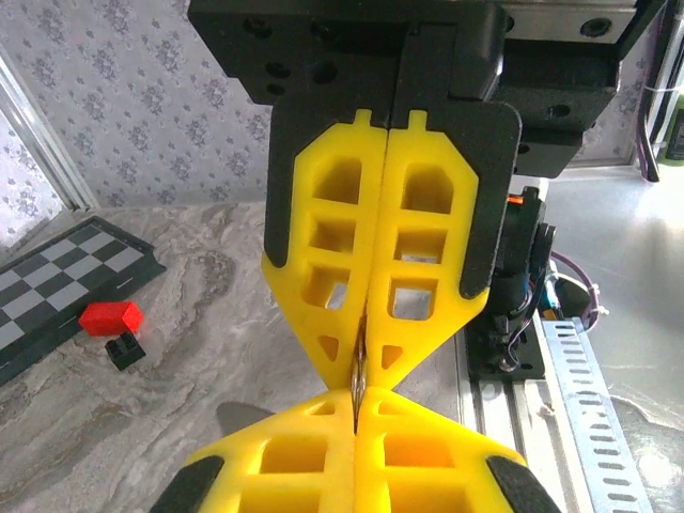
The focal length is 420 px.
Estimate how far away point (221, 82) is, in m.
0.68
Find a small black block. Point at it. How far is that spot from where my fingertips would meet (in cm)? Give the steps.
Where the fingertips would meet: at (353, 415), depth ≈ 9.3 cm
Small black block: at (126, 350), depth ≈ 46.7 cm
Ahead = object depth − fingertip depth = 46.7 − 9.3 = 37.4 cm
Right of the fingertips ≈ -24.9 cm
Down from the fingertips ≈ 6.9 cm
Total distance = √(ahead² + right² + down²) = √(37.4² + (-24.9)² + 6.9²) = 45.5 cm
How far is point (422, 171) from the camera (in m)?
0.09
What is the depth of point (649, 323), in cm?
42.0
